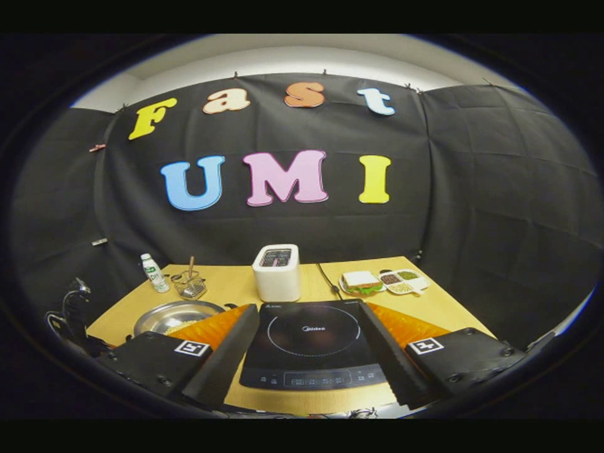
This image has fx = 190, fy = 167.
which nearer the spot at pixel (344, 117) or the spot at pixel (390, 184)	The spot at pixel (344, 117)
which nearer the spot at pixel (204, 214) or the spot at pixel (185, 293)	The spot at pixel (185, 293)
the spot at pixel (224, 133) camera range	67 cm
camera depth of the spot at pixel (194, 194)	73 cm
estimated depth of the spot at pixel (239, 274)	73 cm
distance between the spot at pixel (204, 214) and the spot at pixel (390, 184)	85 cm
